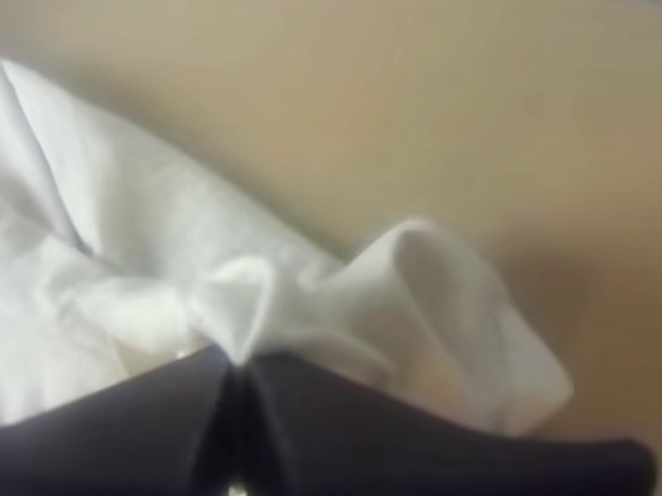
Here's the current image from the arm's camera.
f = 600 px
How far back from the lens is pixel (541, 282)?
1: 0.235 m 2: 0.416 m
1
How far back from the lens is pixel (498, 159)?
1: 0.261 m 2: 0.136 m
1
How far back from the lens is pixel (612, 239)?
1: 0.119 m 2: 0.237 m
2
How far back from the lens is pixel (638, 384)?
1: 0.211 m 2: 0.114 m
1
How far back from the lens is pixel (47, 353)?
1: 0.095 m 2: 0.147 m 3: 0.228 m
3
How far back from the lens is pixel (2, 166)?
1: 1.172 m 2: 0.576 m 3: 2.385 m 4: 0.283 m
4
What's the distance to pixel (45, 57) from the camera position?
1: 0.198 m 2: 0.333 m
2
